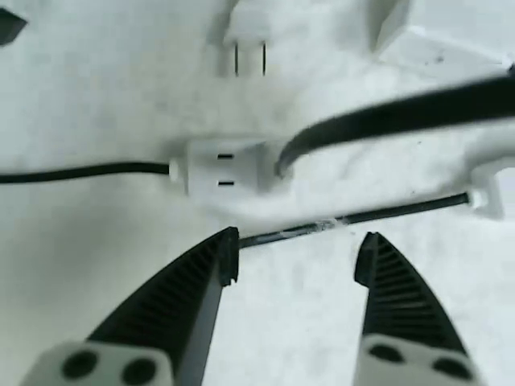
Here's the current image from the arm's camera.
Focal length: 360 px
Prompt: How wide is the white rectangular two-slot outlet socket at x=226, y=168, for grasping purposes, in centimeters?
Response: 3.4 centimeters.

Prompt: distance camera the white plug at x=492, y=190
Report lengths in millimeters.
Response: 172 millimeters.

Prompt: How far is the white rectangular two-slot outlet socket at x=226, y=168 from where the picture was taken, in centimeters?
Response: 16.3 centimeters.

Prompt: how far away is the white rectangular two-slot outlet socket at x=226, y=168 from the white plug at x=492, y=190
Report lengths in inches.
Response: 4.9 inches.

